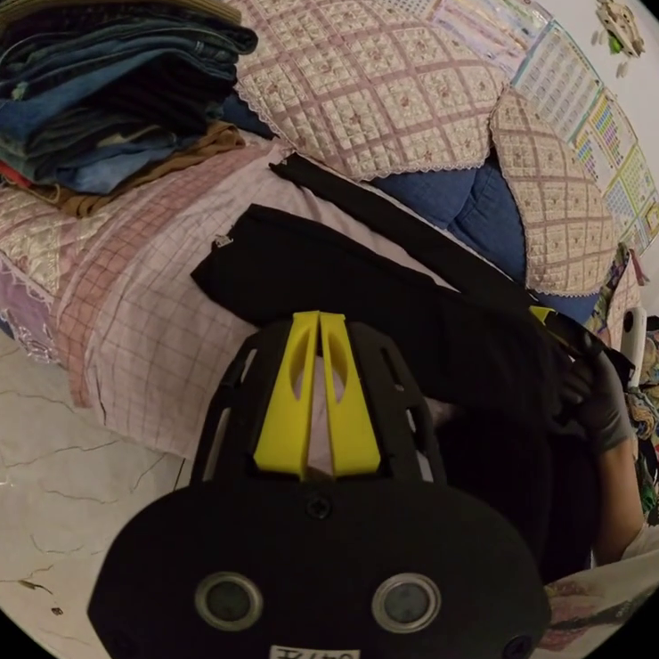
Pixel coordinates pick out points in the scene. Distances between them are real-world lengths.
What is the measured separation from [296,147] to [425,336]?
0.79m

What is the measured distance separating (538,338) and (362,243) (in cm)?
68.8

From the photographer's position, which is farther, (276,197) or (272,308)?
(276,197)

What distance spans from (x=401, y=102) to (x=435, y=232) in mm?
504

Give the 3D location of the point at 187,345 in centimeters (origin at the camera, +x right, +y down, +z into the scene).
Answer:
(-17.1, 2.0, 27.4)

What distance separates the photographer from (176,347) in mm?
269

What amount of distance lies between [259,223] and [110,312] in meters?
0.29

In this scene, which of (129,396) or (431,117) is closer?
(129,396)

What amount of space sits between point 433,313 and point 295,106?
0.81 meters

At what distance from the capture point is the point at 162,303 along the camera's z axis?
27.1cm

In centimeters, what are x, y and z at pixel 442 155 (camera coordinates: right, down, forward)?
(43.5, -64.9, 75.6)

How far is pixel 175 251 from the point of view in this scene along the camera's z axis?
306mm

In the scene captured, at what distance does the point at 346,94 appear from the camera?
2.062 feet

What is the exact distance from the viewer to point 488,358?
18.62 inches

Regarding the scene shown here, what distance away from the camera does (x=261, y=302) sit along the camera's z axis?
32.2 cm

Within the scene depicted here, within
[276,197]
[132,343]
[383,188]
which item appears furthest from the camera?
[383,188]

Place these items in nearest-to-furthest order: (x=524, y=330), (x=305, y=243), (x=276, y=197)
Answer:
(x=305, y=243)
(x=276, y=197)
(x=524, y=330)

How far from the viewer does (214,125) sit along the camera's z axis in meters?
0.54

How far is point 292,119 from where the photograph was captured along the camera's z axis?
676mm

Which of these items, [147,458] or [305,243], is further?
[147,458]

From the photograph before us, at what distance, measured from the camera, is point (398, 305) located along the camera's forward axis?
1.476 ft

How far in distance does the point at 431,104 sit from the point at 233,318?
102.6 cm

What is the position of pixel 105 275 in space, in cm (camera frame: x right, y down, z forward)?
(-30.1, -6.8, 24.9)
